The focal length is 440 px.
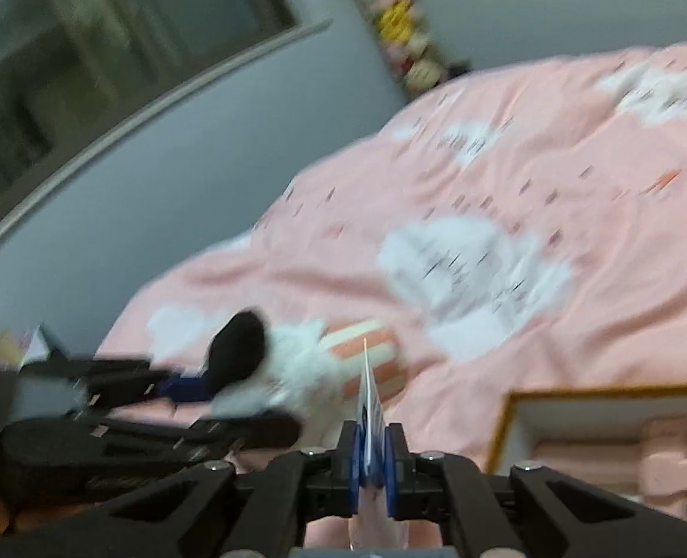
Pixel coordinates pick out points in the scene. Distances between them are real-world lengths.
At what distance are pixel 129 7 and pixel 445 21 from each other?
5.047ft

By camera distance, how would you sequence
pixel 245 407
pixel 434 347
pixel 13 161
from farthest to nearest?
pixel 13 161, pixel 434 347, pixel 245 407

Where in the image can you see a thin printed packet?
(369, 397)

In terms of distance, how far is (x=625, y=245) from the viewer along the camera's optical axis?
0.375m

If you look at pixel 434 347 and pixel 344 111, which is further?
pixel 344 111

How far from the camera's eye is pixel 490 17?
1.865 m

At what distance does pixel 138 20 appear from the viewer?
1438mm

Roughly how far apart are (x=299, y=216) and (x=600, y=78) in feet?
2.067

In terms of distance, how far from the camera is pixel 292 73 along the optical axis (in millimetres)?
1838

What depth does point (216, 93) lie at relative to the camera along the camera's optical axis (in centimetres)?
158.1

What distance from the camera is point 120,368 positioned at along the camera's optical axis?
0.212 metres

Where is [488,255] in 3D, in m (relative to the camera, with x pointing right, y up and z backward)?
(0.163, 0.029, -0.485)

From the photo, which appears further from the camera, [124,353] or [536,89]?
[536,89]

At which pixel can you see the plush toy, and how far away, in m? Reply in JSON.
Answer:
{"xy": [303, 368], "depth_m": 0.208}

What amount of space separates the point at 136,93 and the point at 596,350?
66.85 inches

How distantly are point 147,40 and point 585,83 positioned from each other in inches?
62.48

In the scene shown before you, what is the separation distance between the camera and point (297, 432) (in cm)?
19.8

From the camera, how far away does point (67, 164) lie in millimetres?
1223

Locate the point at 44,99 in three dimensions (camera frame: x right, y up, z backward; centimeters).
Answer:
(-107.6, 67.0, -122.7)
